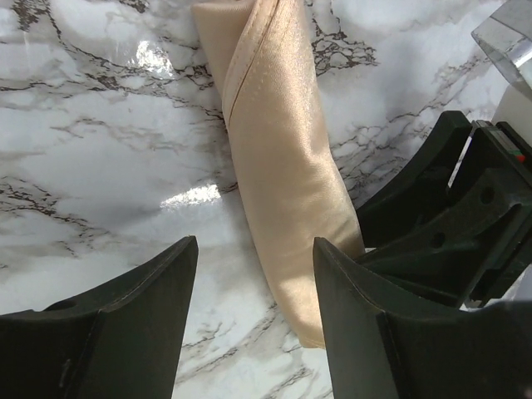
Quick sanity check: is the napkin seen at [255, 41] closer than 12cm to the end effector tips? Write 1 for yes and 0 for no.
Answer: 1
